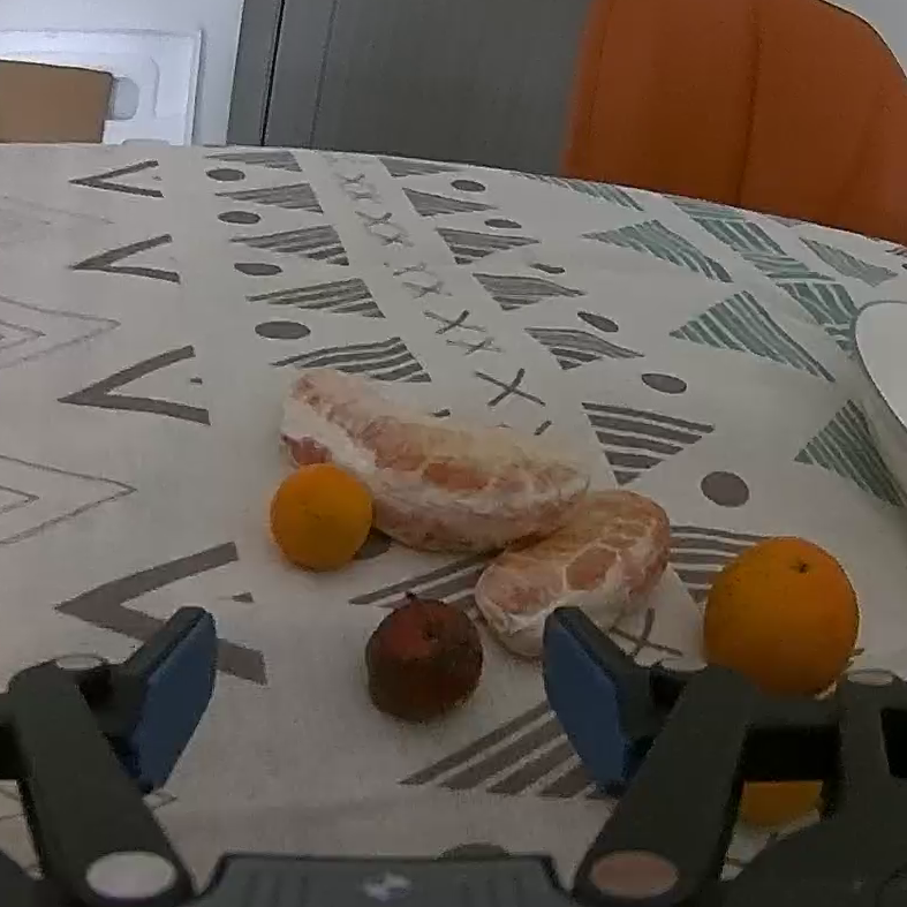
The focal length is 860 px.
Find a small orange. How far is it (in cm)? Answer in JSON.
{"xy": [320, 514], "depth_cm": 19.7}
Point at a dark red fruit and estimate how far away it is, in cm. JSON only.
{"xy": [424, 658], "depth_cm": 16.8}
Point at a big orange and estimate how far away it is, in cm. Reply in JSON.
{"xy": [779, 614], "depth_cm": 18.0}
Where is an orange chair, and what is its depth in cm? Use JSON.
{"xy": [751, 103], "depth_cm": 74.0}
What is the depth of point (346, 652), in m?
0.183
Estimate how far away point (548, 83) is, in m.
1.612
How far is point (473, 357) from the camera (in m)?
0.282
